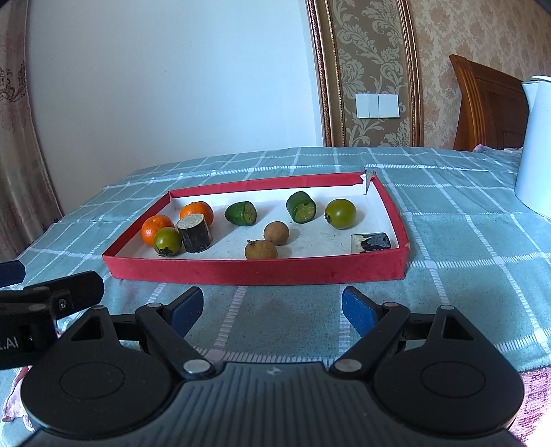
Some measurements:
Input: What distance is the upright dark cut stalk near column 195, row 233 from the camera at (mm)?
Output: Approx. 276 millimetres.
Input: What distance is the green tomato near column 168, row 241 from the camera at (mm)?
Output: Approx. 273 millimetres.
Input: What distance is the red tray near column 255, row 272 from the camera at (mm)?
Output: Approx. 218 millimetres.
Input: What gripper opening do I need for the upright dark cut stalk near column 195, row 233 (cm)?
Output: Approx. 3.3 centimetres.
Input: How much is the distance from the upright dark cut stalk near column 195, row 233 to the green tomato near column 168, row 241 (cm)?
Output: Approx. 3.3 centimetres.
